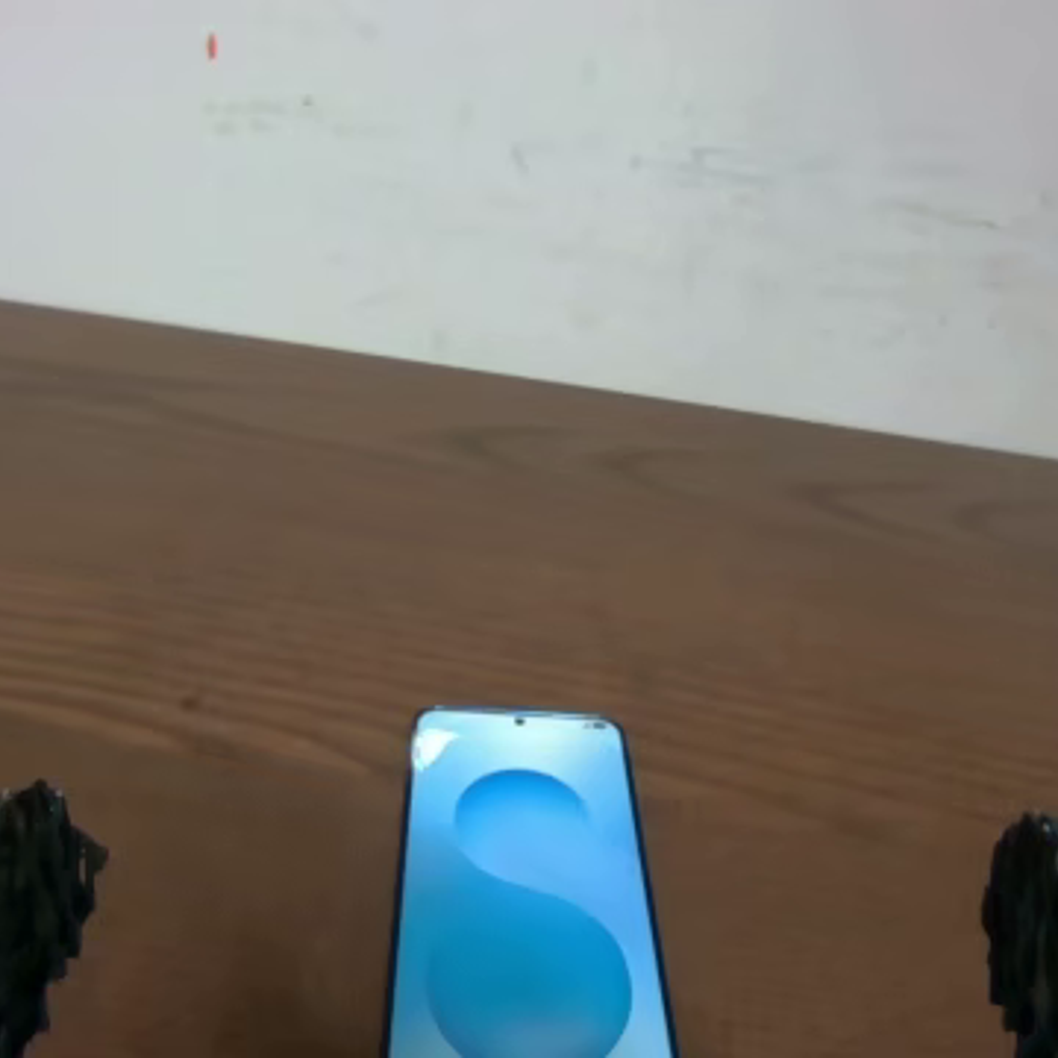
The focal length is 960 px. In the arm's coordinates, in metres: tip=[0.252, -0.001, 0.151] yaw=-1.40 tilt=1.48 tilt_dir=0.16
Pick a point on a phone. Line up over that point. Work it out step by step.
Phone: pixel (524, 938)
Spot straight below the gripper: below the image
Offset right in the image ≈ 0.020 m
Offset up in the image ≈ 0.105 m
Image right, in the arm's axes = (cos(yaw), sin(yaw)) = (cos(-1.40), sin(-1.40)) = (0.170, -0.985)
Image up, in the arm's axes = (-sin(yaw), cos(yaw)) = (0.985, 0.170)
Move = offset right × image right + offset up × image up = 0.020 × (0.170, -0.985) + 0.105 × (0.985, 0.170) = (0.107, -0.002) m
Goal = tip + move = (0.252, -0.001) + (0.107, -0.002) = (0.359, -0.003) m
Length of the move = √(0.107² + (-0.002)²) = 0.107 m
Lined up to begin with (within 0.02 m)? 0.107 ≥ 0.02, so no
